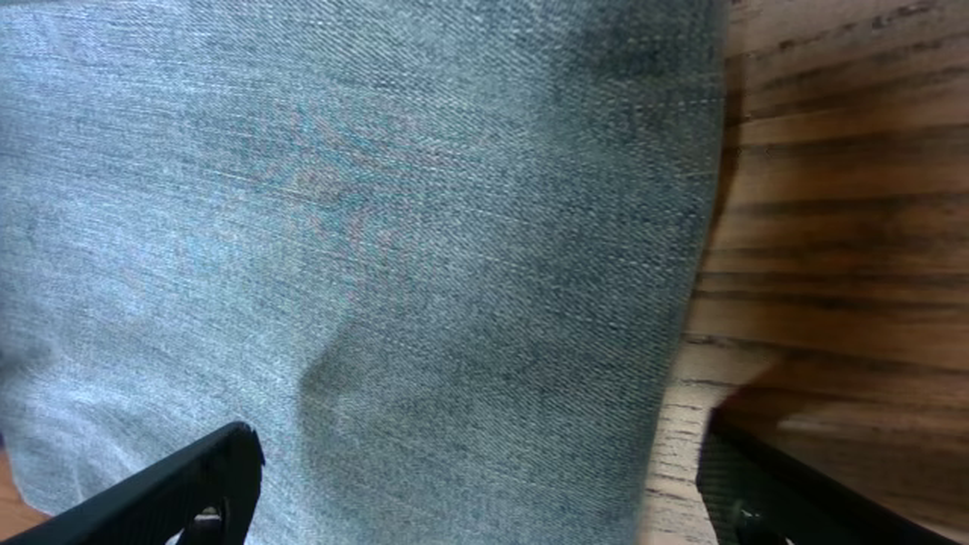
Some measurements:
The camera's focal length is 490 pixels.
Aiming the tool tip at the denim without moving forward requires 2.8 cm to the left and 4.0 cm up.
